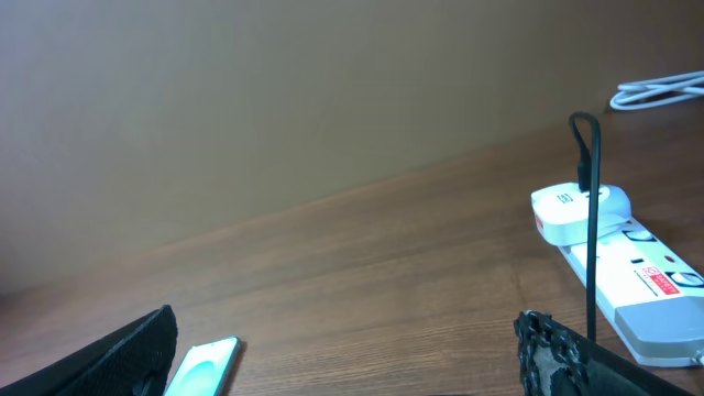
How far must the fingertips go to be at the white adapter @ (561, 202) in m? Roughly 0.287 m.
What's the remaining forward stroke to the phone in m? Roughly 0.191 m.
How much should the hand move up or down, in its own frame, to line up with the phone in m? Down: 0.241 m.
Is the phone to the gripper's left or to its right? Left.
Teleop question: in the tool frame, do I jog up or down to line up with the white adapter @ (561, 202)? Down.
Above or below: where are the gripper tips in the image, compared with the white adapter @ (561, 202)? Below.
